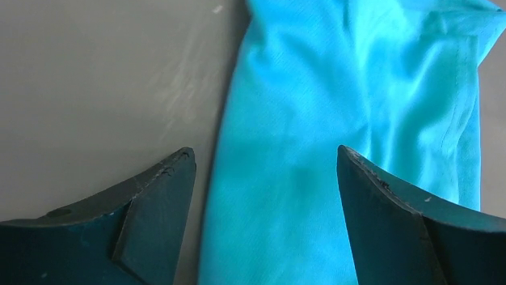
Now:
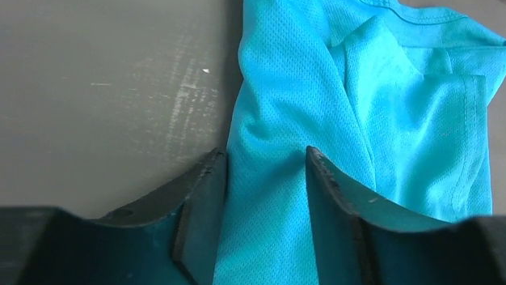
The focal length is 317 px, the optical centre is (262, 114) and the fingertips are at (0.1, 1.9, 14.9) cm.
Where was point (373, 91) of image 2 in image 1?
[370, 42]
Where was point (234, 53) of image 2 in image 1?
out of view
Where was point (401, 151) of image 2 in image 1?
[396, 98]
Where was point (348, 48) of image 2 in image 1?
out of view
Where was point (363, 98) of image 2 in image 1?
[361, 43]
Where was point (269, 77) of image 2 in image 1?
[275, 11]
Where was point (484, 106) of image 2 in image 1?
[475, 62]
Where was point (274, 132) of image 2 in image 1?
[280, 60]
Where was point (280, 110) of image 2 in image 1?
[284, 42]
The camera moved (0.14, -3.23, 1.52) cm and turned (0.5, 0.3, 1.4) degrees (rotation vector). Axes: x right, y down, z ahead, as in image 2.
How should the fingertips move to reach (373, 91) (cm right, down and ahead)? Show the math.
Match in image 1: (370, 42)
Lens distortion: small
With the camera's turn undone = (370, 42) rotated by (-0.5, -0.3, -1.4) degrees = (366, 42)
Shift in y = 42 - 91 = -49 px
Pixels from centre = 42 - 114 = -72 px
Depth = (focal length * move down - pixels from centre * move ahead) / shift = (317 * (-3.23) - (-72) * 1.52) / (-49) = (-1023.91 - (-109.44)) / (-49) = -914.47 / (-49) = 18.7 cm
Right of the camera = (x - centre x) * depth / focal length = (373 - 262) * 18.7 / 317 = 6.5 cm
Down from the camera = (y - centre y) * depth / focal length = (91 - 114) * 18.7 / 317 = -1.4 cm
Offset = (right, down, depth) - fingertips = (6.5, -1.4, 18.7) - (0.1, 1.9, 14.9) = (6.4, -3.3, 3.8) cm
Between the fingers? no
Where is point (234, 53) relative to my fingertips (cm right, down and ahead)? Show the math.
Match in image 1: out of view, so can't triangulate
Depth by eye ≈ 15.9 cm
Right of the camera = (x - centre x) * depth / focal length = (234 - 262) * 15.9 / 317 = -1.4 cm
Down from the camera = (y - centre y) * depth / focal length = (53 - 114) * 15.9 / 317 = -3.1 cm
Offset = (right, down, depth) - fingertips = (-1.4, -3.1, 15.9) - (0.1, 1.9, 14.9) = (-1.5, -5.0, 1.0) cm
Between the fingers? no
